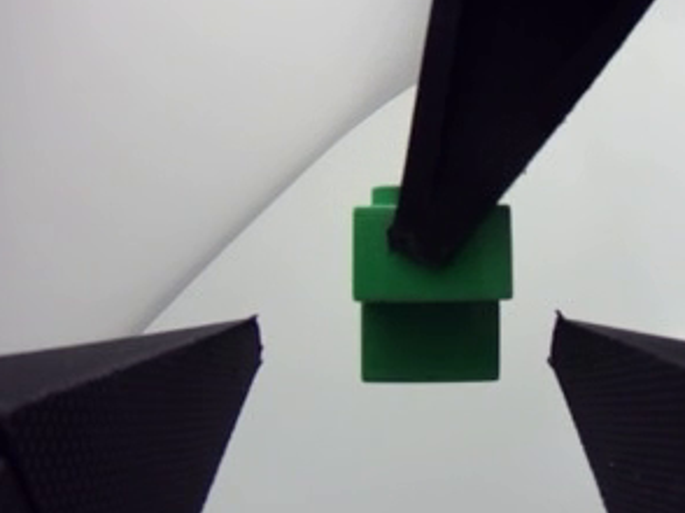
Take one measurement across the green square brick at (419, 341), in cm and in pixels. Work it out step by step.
Real span ≈ 2.9 cm
Edges: (362, 341), (497, 341)
Span in the image = 497 - 362 = 135 px
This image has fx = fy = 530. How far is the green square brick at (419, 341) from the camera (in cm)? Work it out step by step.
Depth = focal length * real span / span in the image = 530 * 2.9 / 135 = 11.4 cm
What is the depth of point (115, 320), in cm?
60.7
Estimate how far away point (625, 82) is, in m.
0.600
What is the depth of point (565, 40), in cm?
9.2
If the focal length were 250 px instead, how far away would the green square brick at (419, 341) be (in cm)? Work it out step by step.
Depth = focal length * real span / span in the image = 250 * 2.9 / 135 = 5.4 cm
